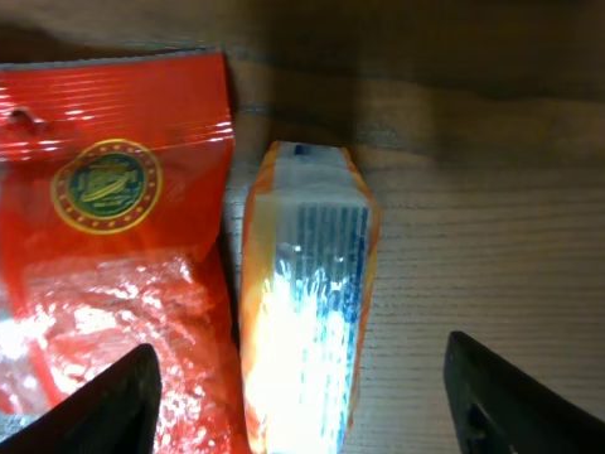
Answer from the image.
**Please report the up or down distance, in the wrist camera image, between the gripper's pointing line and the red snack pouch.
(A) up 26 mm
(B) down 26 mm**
A

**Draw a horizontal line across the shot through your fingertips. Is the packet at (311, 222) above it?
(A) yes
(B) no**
A

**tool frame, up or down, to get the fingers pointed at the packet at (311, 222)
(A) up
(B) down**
A

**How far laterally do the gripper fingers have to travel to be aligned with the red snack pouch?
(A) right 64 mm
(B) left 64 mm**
B

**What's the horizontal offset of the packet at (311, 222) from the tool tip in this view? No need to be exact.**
right 4 mm

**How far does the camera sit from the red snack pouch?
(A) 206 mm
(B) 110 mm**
B

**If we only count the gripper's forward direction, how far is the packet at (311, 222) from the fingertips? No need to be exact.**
5 mm

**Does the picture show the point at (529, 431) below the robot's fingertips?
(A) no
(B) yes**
B

